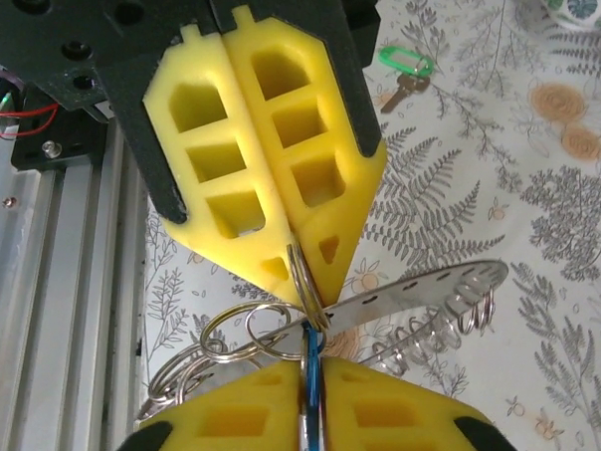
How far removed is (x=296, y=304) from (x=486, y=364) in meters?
0.177

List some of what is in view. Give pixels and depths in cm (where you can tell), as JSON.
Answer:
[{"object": "keyring", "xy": [306, 291]}, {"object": "green key", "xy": [404, 63], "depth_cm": 32.9}]

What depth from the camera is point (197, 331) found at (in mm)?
239

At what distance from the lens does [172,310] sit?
0.247 m

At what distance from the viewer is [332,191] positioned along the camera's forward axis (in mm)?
93

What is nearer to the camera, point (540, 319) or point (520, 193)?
point (540, 319)

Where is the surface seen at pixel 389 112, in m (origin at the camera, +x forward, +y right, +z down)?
(0.305, 0.070, -0.089)

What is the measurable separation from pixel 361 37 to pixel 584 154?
0.234 m

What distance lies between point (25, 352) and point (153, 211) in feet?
0.389

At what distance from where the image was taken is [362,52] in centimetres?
13.4

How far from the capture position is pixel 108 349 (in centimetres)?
24.4

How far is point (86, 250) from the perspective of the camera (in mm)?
274

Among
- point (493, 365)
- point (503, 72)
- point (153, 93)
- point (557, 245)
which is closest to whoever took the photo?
point (153, 93)

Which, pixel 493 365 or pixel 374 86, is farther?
pixel 374 86

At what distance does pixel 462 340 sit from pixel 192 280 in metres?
0.171

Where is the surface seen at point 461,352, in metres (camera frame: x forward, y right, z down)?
(0.220, 0.092, 0.073)

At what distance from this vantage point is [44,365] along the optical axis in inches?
9.41

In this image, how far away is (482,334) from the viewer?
22.3 centimetres
